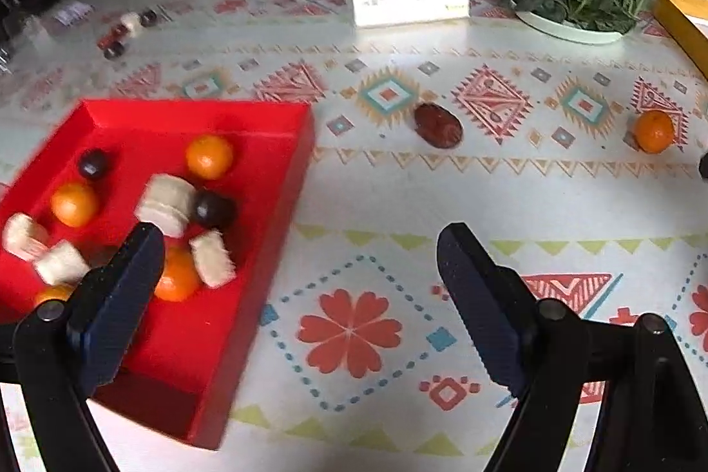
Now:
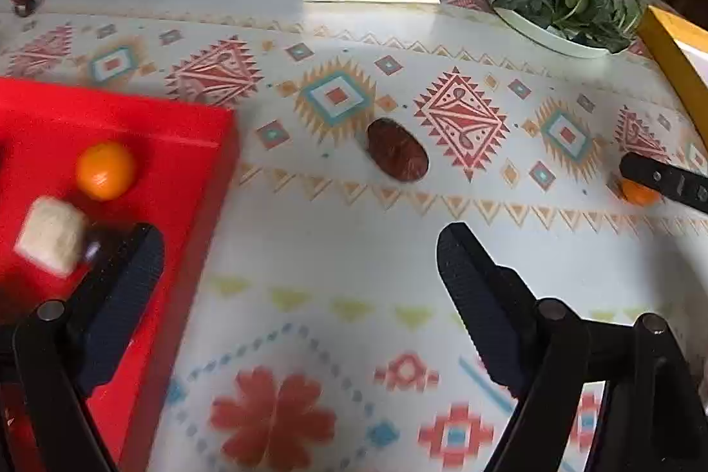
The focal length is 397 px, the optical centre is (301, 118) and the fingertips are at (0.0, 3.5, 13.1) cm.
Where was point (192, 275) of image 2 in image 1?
[281, 227]
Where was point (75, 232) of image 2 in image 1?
[186, 204]
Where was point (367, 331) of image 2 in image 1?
[424, 257]
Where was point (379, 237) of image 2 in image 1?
[429, 189]
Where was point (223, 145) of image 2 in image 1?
[302, 135]
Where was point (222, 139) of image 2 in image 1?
[301, 130]
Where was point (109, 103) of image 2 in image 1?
[206, 113]
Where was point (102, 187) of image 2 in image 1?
[209, 169]
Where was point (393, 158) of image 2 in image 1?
[434, 129]
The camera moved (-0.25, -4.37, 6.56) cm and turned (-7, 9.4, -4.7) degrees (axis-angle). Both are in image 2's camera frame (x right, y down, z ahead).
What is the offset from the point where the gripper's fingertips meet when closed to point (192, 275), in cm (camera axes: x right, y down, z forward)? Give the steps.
In image 1: (281, 227)
Lens distortion: too large to triangulate
Estimated depth: about 17.3 cm
Right of the camera: about -5.2 cm
Down from the camera: about 7.5 cm
From the fingertips = (right, down, depth) - fingertips = (-5.2, 7.5, 17.3) - (0.0, 3.5, 13.1) = (-5.2, 4.0, 4.2) cm
If I closed now, would that point be between the fingertips? no
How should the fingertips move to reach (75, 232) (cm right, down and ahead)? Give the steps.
In image 1: (186, 204)
Lens distortion: too large to triangulate
Estimated depth: about 16.9 cm
Right of the camera: about -11.3 cm
Down from the camera: about 5.7 cm
From the fingertips = (right, down, depth) - fingertips = (-11.3, 5.7, 16.9) - (0.0, 3.5, 13.1) = (-11.3, 2.2, 3.8) cm
If I closed now, would that point be between the fingertips? no
